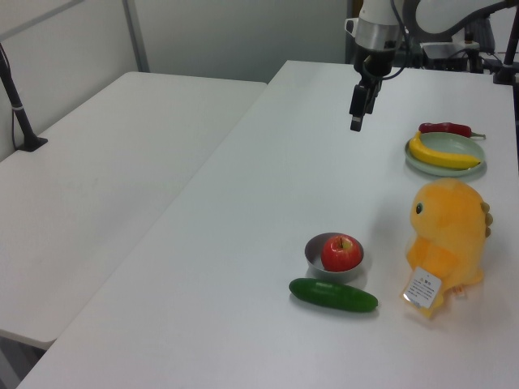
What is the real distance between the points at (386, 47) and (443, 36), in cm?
13.1
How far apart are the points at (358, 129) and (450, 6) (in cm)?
31.1
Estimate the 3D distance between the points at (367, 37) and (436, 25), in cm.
15.7
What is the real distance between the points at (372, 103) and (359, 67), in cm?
13.0
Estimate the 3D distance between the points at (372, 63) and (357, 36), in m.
0.059
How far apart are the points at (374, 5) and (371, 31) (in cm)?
4.5
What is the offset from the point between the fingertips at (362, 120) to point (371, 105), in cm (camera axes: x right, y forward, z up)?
2.4, 1.9, 3.5
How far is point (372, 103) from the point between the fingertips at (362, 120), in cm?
5.0
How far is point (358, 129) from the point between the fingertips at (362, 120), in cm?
5.1
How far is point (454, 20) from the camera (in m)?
0.791
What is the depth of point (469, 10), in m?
0.782
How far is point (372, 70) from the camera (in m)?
0.963
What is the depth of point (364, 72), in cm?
97.2
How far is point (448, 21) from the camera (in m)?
0.791
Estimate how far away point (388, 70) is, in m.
0.973
